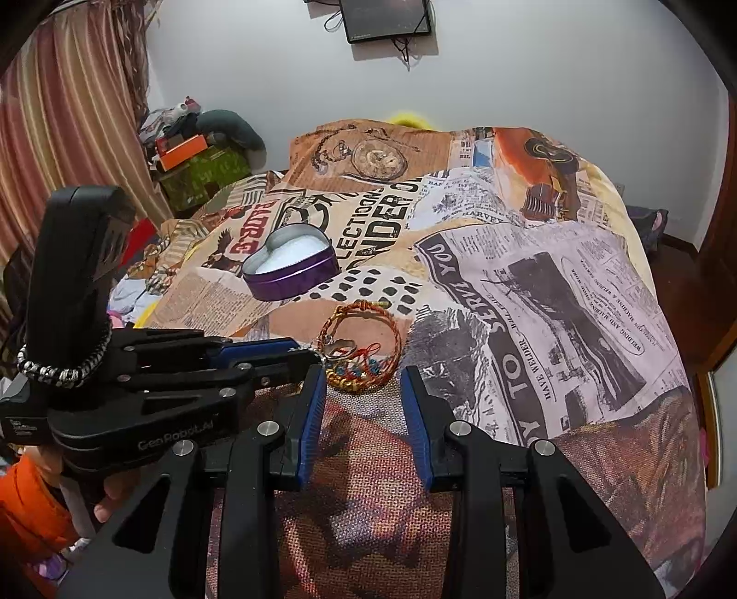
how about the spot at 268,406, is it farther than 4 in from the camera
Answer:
Yes.
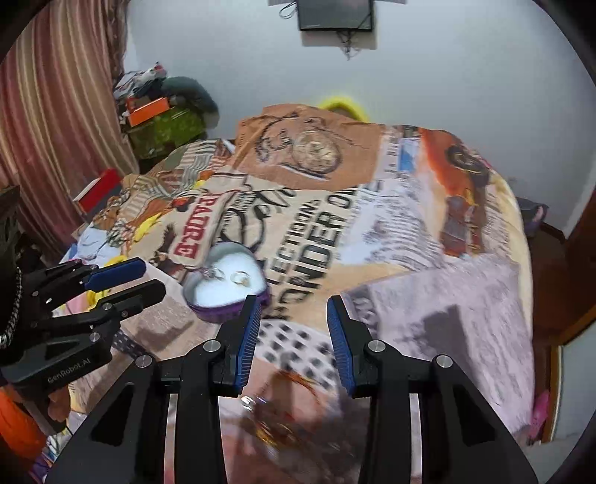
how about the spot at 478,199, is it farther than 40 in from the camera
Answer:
No.
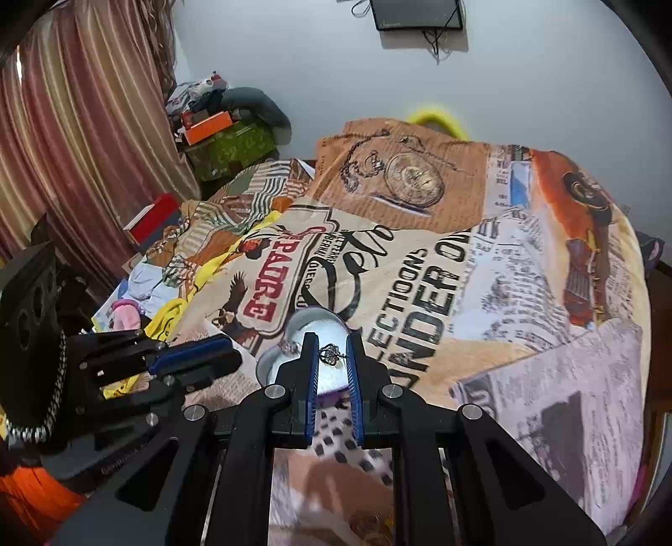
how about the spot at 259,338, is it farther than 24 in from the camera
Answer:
No.
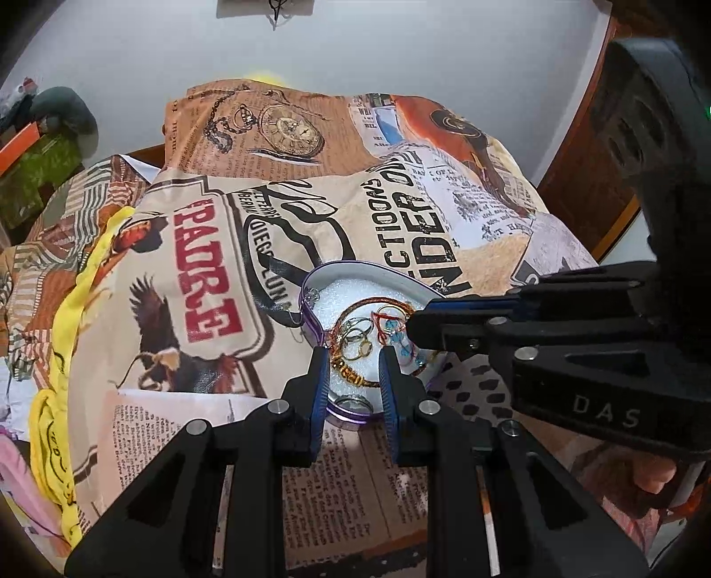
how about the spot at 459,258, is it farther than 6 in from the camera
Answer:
Yes.
